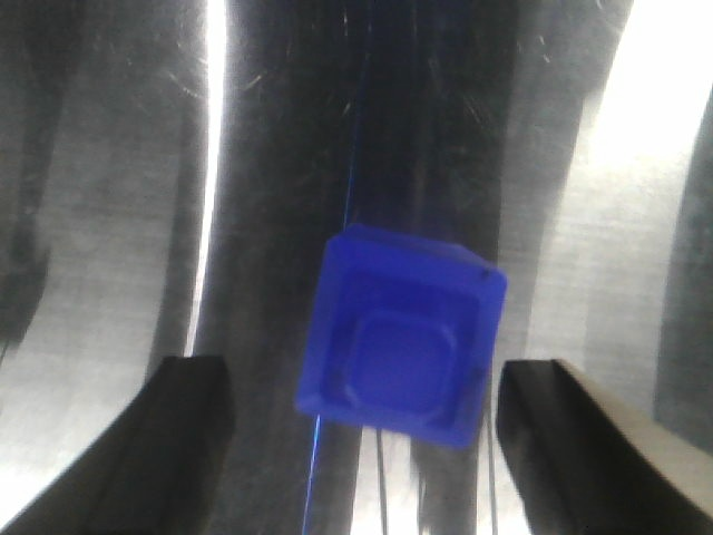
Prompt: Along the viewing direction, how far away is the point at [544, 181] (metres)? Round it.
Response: The point at [544, 181] sits about 0.20 m away.

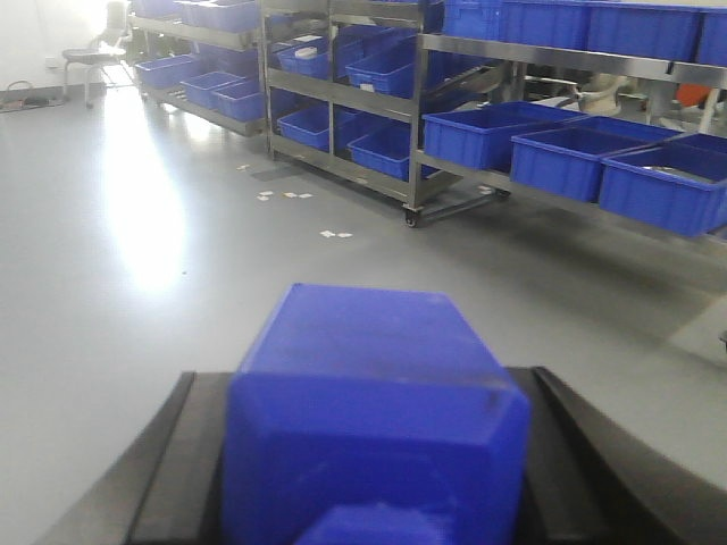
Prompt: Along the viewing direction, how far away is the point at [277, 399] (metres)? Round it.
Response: The point at [277, 399] sits about 0.08 m away.

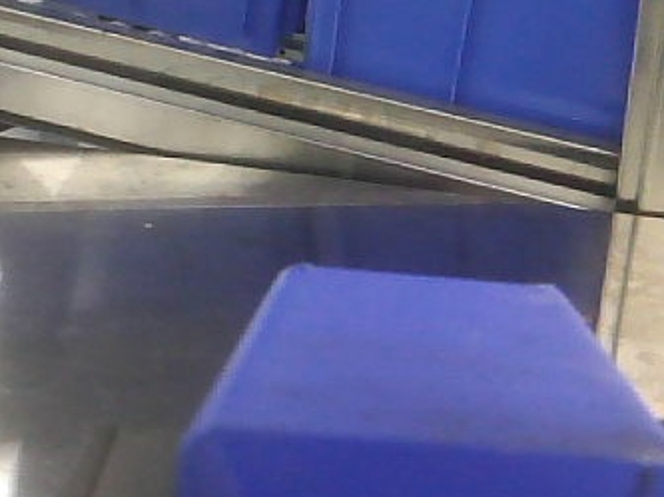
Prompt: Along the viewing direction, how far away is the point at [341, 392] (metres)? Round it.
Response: The point at [341, 392] sits about 0.09 m away.

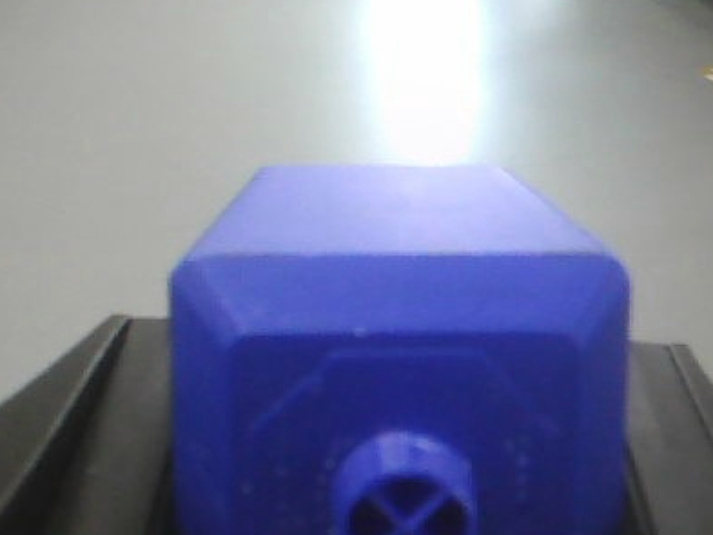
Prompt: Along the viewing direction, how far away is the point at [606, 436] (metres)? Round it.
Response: The point at [606, 436] sits about 0.09 m away.

